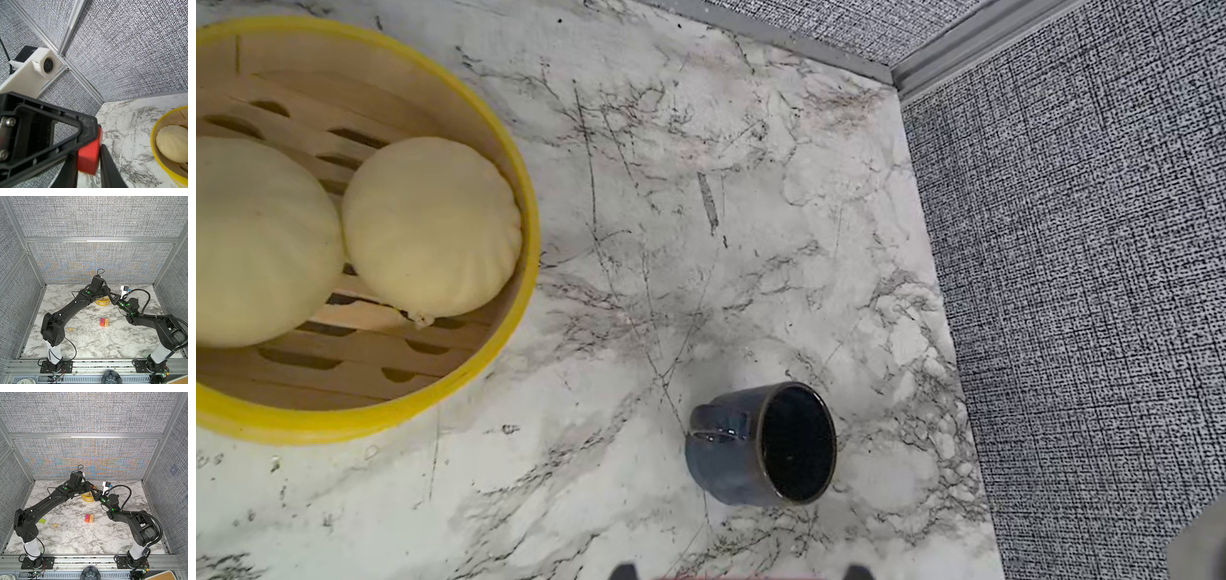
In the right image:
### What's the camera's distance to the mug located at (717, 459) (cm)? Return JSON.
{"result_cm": 34.9}

